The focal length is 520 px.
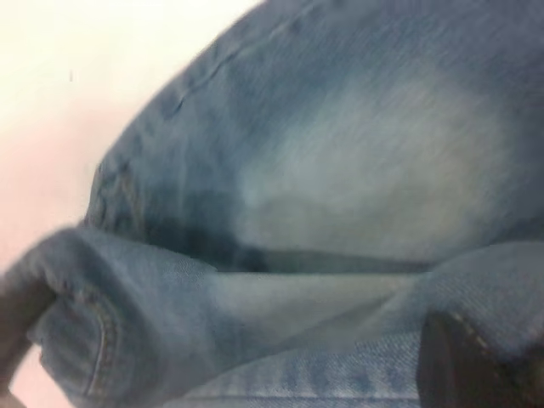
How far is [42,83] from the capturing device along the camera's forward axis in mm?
528

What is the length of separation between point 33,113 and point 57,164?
68mm

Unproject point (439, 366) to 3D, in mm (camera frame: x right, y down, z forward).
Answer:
(35, 32, 105)

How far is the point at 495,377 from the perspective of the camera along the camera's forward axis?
0.310 ft

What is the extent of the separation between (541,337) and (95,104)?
1.393 ft

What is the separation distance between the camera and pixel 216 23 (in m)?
0.331

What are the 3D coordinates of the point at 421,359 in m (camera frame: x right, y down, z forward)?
(0.036, 0.036, 0.123)

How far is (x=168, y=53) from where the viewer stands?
0.373 m

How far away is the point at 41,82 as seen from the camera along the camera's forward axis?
52.9 cm

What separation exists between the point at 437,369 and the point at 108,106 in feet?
1.302

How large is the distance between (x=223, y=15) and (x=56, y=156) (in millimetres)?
289

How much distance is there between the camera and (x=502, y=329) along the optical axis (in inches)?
4.62

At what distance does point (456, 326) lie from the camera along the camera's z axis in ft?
0.373

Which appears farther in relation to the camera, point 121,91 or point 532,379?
point 121,91

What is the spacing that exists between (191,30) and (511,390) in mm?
314

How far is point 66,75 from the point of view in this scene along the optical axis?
487 mm

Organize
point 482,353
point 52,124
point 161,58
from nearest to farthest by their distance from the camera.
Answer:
point 482,353 < point 161,58 < point 52,124

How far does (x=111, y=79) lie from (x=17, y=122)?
220mm

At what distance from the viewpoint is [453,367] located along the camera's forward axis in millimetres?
97

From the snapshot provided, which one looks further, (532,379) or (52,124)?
(52,124)

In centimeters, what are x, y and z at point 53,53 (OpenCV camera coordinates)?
(-20.4, -14.9, 49.9)

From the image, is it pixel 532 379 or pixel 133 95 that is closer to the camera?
pixel 532 379

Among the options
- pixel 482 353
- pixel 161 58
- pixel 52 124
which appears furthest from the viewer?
pixel 52 124
